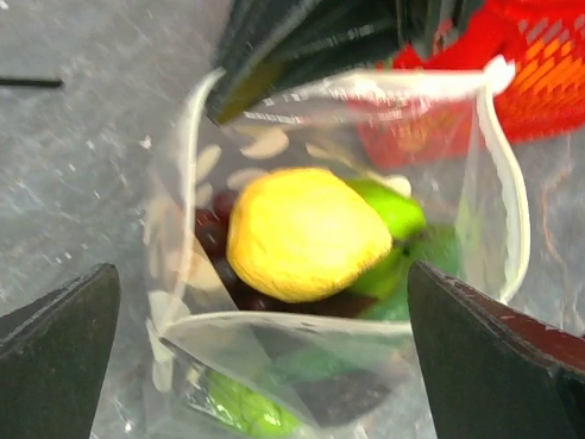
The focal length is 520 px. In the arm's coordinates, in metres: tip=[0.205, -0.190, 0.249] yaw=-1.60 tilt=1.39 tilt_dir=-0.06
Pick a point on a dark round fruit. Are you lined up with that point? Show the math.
Dark round fruit: pixel (213, 236)
Where the gripper would land, going straight down: (199, 400)
Offset right in the picture ≈ -0.005 m (measured parallel to the ground, though from here the point appears right of the landing spot)
Offset up in the picture ≈ 0.071 m
Picture right, in the arm's axes = (cos(yaw), sin(yaw)) = (cos(-1.60), sin(-1.60)) = (-0.029, -1.000)
Picture up, in the arm's axes = (-sin(yaw), cos(yaw)) = (1.000, -0.029)
Move = offset right * picture right + offset up * picture up = -0.005 * (-0.029, -1.000) + 0.071 * (1.000, -0.029) = (0.071, 0.003) m
Target = tip + move = (0.205, -0.190) + (0.071, 0.003) = (0.276, -0.187) m
Length of the move = sqrt(0.071^2 + 0.003^2) = 0.071 m
Lined up (within 0.02 m)? 0.071 >= 0.02, so no
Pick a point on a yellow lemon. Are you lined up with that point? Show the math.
Yellow lemon: pixel (310, 236)
Where the gripper would land, going straight down: (199, 400)
Offset right in the picture ≈ 0.040 m
Offset up in the picture ≈ 0.056 m
Picture right, in the arm's axes = (cos(yaw), sin(yaw)) = (cos(-1.60), sin(-1.60)) = (-0.029, -1.000)
Picture up, in the arm's axes = (-sin(yaw), cos(yaw)) = (1.000, -0.029)
Move = offset right * picture right + offset up * picture up = 0.040 * (-0.029, -1.000) + 0.056 * (1.000, -0.029) = (0.055, -0.042) m
Target = tip + move = (0.205, -0.190) + (0.055, -0.042) = (0.260, -0.232) m
Length of the move = sqrt(0.055^2 + (-0.042)^2) = 0.069 m
Lined up (within 0.02 m)? 0.069 >= 0.02, so no
